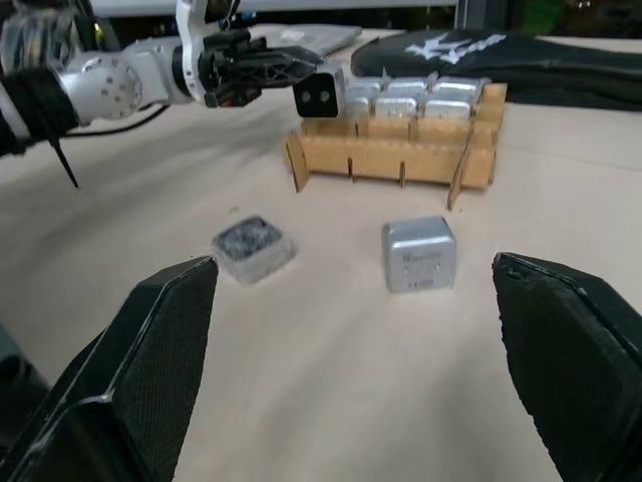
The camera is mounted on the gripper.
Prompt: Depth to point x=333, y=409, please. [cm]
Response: Somewhere near 19.8 centimeters.

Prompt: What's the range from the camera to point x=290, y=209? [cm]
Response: 34.0 centimeters from the camera.

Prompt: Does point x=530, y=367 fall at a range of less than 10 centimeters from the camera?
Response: Yep

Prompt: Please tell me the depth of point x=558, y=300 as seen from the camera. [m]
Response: Around 0.072 meters.

